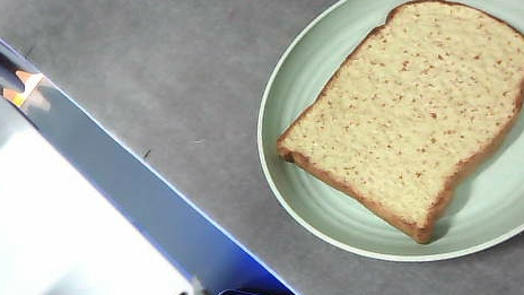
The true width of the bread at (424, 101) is 11 centimetres.
